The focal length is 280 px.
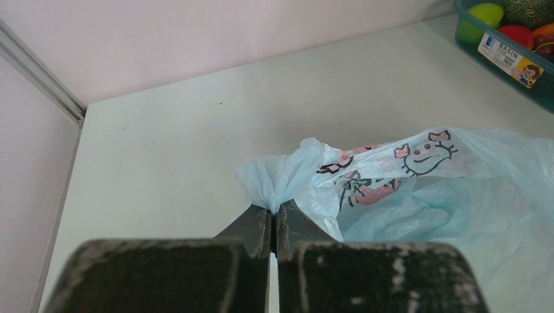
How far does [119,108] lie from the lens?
0.628 m

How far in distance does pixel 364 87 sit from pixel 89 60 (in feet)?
1.874

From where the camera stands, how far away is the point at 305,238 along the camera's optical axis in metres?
0.080

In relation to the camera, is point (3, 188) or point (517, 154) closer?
point (517, 154)

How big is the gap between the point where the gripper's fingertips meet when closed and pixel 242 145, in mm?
385

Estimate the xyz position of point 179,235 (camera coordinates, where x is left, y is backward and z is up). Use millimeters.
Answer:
(155, -439, -123)

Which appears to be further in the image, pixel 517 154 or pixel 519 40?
pixel 519 40

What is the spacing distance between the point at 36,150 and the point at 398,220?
0.648 metres

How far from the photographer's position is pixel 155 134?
570 mm

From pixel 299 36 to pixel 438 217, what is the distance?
0.478m

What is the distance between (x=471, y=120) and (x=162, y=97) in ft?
2.045

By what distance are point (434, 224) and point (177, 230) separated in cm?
37.5

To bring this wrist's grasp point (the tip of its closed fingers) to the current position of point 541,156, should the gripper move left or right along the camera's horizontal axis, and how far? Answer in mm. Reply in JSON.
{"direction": "right", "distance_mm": 219}

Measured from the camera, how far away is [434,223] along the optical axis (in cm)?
36.7

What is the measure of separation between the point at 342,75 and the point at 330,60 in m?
0.057

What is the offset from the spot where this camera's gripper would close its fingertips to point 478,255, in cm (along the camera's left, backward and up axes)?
(-25.6, -20.5, -10.7)

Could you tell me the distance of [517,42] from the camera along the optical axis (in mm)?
475

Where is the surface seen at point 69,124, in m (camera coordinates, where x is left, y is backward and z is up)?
(0.477, -0.634, 0.075)

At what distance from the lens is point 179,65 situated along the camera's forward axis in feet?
2.075

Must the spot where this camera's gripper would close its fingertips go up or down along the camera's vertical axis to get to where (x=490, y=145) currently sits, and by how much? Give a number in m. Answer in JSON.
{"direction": "up", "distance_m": 0.029}

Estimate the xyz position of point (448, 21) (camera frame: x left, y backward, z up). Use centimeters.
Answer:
(-40.7, -66.8, 32.5)

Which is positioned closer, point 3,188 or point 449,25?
point 3,188

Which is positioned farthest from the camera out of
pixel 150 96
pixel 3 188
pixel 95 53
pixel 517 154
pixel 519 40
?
pixel 150 96

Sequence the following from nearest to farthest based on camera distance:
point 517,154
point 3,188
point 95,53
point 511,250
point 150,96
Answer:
point 517,154
point 511,250
point 3,188
point 95,53
point 150,96

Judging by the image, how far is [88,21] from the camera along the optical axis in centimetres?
52.1

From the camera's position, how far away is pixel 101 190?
1.664 feet

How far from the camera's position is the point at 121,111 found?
24.48 inches
